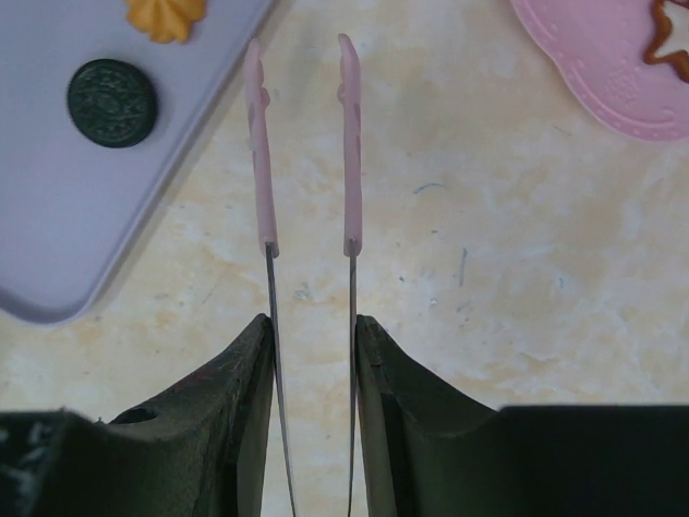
- the black round near (110, 91) width estimate (centimetres): 4.7
- the black round near (110, 91) depth (centimetres): 24.9
